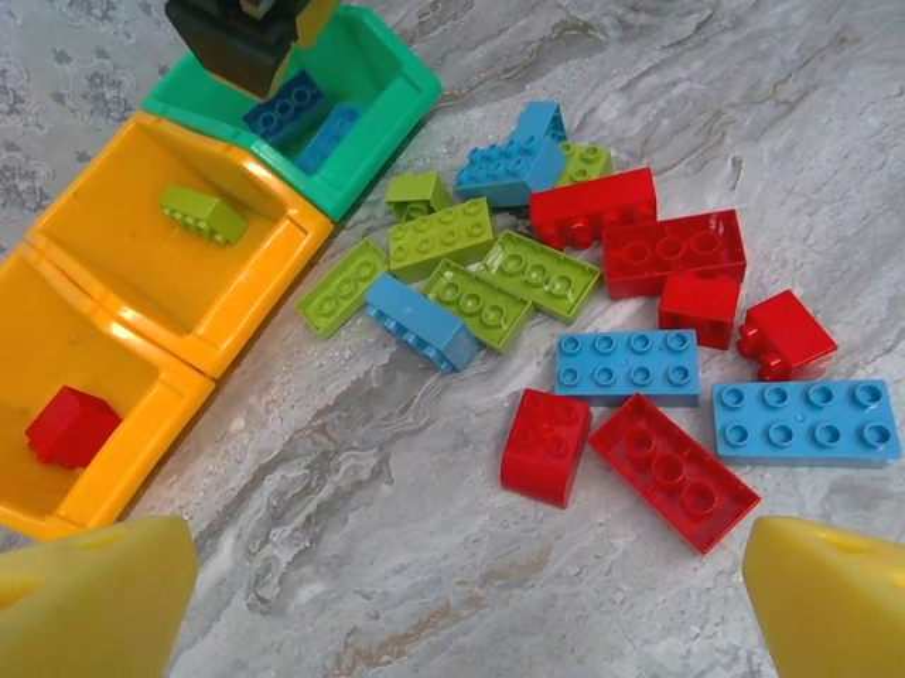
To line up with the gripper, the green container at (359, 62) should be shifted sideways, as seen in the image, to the right.
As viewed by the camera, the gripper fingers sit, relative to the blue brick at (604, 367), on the left.
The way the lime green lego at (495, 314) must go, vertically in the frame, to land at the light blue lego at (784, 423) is down.
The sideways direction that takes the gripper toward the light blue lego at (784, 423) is right.
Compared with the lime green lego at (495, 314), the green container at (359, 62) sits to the left in the photo.
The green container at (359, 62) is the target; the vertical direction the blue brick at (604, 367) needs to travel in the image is up.
